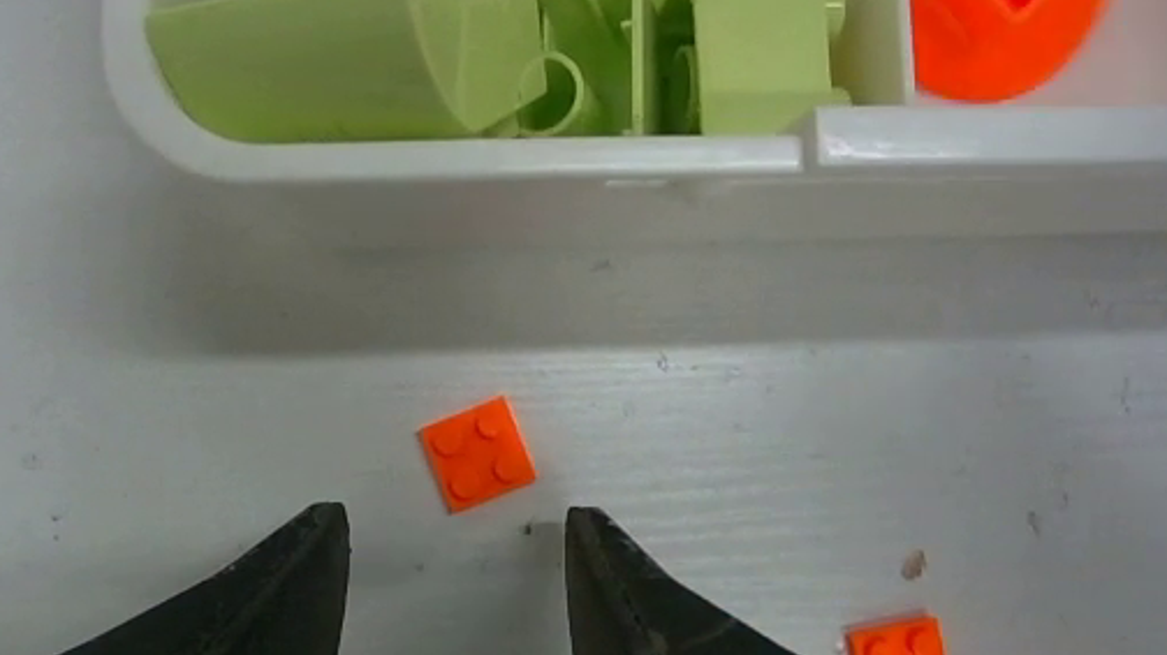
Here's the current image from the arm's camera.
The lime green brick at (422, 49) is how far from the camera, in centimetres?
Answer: 9.5 centimetres from the camera.
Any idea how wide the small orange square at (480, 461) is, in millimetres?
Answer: Best guess: 16 millimetres.
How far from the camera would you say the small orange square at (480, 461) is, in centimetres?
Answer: 15.9 centimetres or so.
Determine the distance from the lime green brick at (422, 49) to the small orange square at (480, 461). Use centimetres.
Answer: Roughly 7.9 centimetres.
